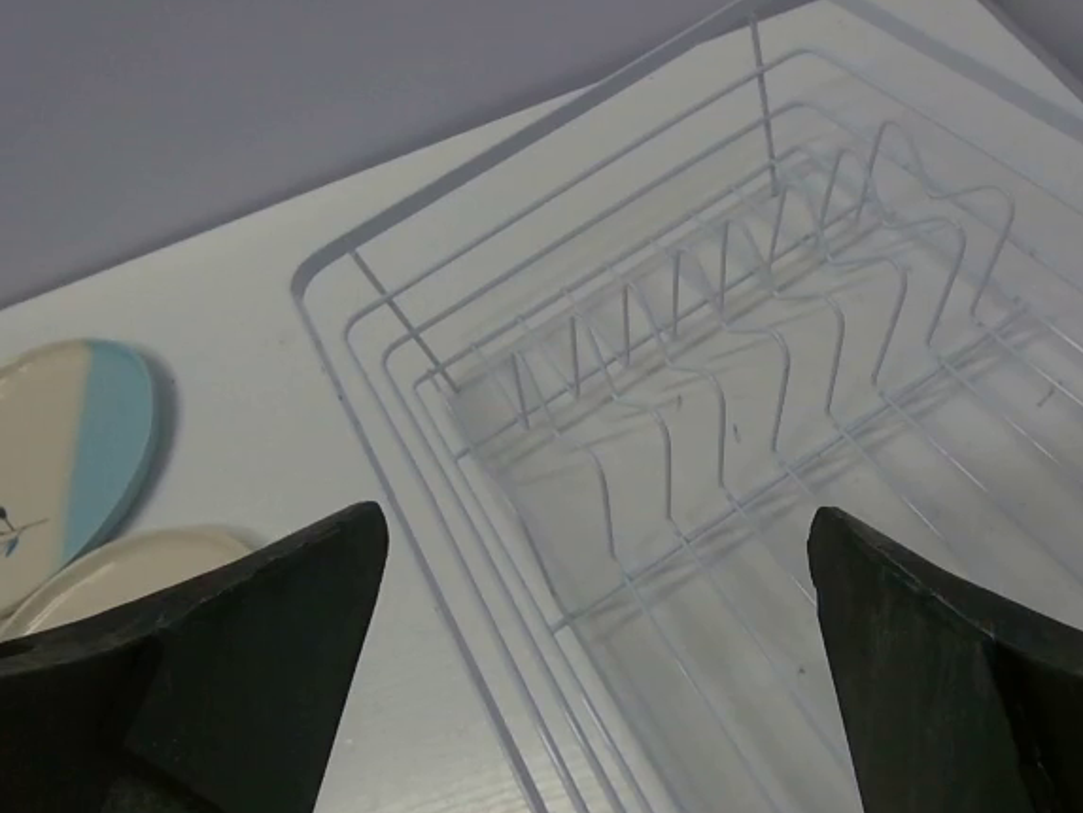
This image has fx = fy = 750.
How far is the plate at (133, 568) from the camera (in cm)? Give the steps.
Real span ≈ 13.2 cm
Edges: (17, 608), (229, 533)
Apparent span = √((229 - 17)² + (608 - 533)²) = 225 px
Depth = focal length · real span / apparent span = 750 · 13.2 / 225 = 44.0 cm
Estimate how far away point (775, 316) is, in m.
0.413
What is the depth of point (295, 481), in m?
0.431
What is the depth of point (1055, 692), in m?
0.065
